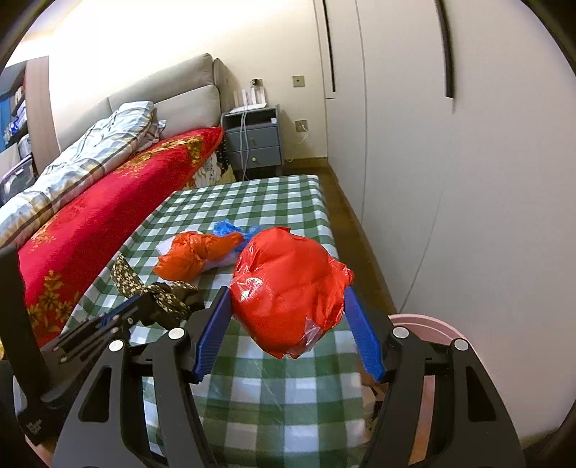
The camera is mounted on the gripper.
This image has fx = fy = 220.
The scene depth at the surface at (430,74) is 24 centimeters.
The camera is separated from the bulging red plastic bag at pixel (288,288) by 11 centimeters.
Of the surface at (322,220) and the surface at (113,316), the one sitting further away is the surface at (322,220).
The surface at (221,256) and the surface at (420,282) differ in depth, and the closer of them is the surface at (221,256).
